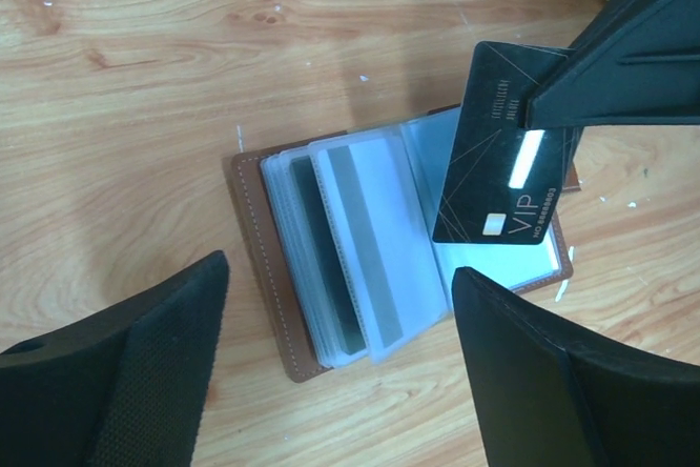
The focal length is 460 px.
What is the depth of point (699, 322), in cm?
30.4
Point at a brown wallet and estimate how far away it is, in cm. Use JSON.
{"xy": [249, 188], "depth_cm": 19.4}
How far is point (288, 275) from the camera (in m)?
0.198
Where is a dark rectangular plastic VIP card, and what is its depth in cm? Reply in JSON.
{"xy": [509, 166], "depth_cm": 18.6}
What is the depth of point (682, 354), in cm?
29.6
